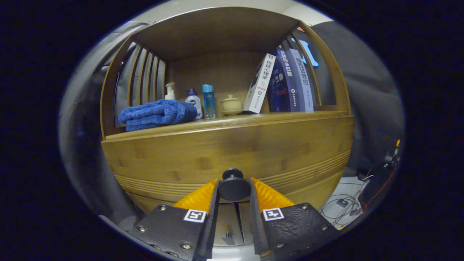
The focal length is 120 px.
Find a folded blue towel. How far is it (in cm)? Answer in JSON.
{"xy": [156, 114], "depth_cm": 19.6}
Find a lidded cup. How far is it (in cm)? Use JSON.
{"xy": [230, 105], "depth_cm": 38.0}
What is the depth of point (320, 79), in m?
0.541
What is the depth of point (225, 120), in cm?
15.0
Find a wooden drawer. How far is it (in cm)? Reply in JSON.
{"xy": [232, 152], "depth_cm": 15.0}
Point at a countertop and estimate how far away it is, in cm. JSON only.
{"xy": [290, 116], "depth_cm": 15.2}
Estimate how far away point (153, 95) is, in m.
0.352
